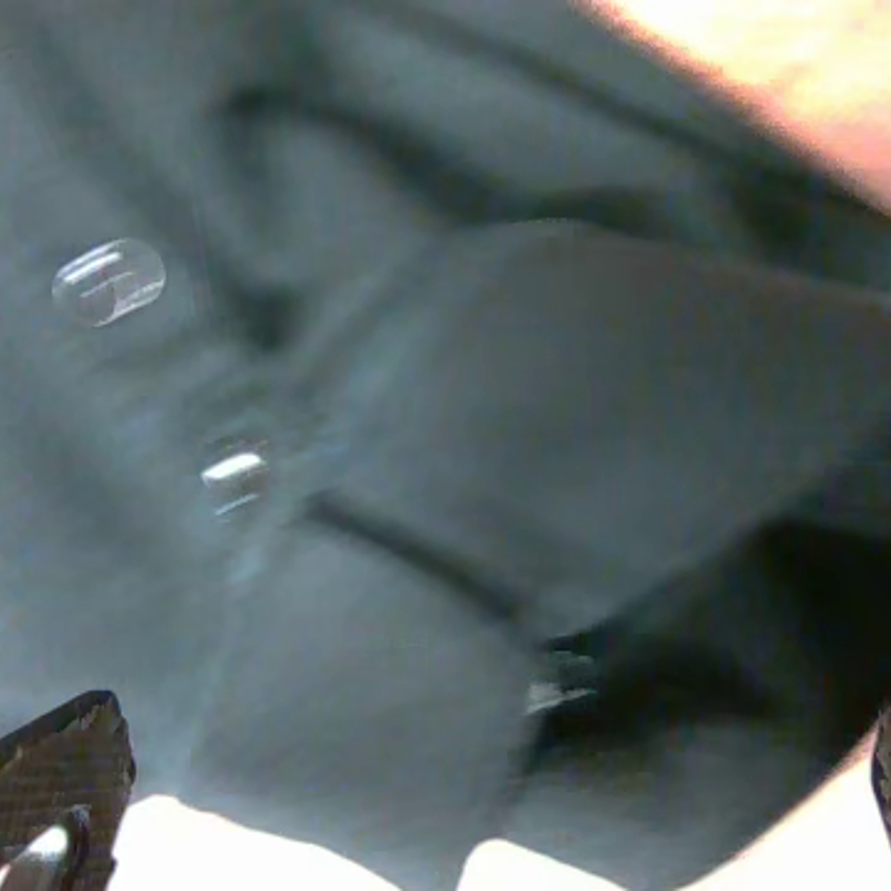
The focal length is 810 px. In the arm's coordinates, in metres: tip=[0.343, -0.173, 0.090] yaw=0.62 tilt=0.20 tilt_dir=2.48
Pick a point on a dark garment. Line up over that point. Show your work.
Dark garment: pixel (476, 506)
Going straight down, the gripper lands at: (527, 499)
Error right in the image ≈ -0.012 m
Error up in the image ≈ -0.003 m
Image right, in the arm's axes = (cos(yaw), sin(yaw)) = (cos(0.62), sin(0.62)) = (0.814, 0.581)
Image up, in the arm's axes = (-sin(yaw), cos(yaw)) = (-0.581, 0.814)
Move = error right × image right + error up × image up = -0.012 × (0.814, 0.581) + (-0.003) × (-0.581, 0.814) = (-0.008, -0.009) m
Target = tip + move = (0.343, -0.173) + (-0.008, -0.009) = (0.335, -0.182) m
Distance to move = √((-0.008)² + (-0.009)²) = 0.012 m
Lined up already (within 0.02 m)? 0.012 < 0.02, so yes
